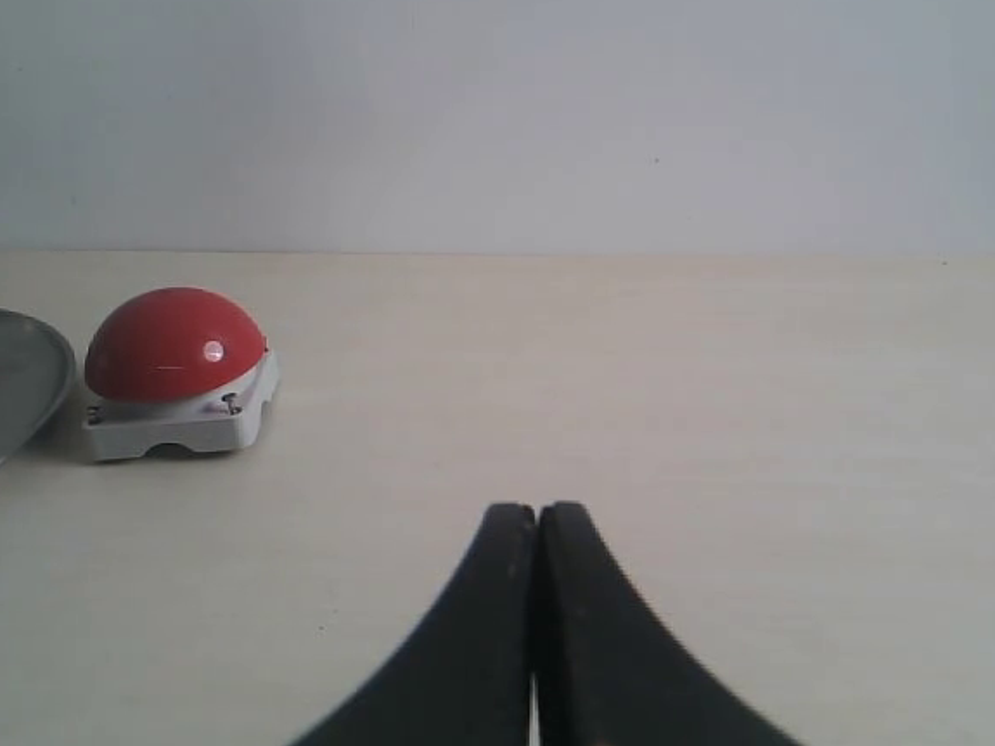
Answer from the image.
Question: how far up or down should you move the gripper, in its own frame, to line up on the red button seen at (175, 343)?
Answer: 3.8 in down.

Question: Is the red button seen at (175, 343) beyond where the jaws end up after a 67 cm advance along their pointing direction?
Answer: No.

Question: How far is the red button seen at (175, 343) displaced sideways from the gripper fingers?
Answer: 7.3 in to the left.

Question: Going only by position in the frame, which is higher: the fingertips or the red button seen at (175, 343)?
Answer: The red button seen at (175, 343).

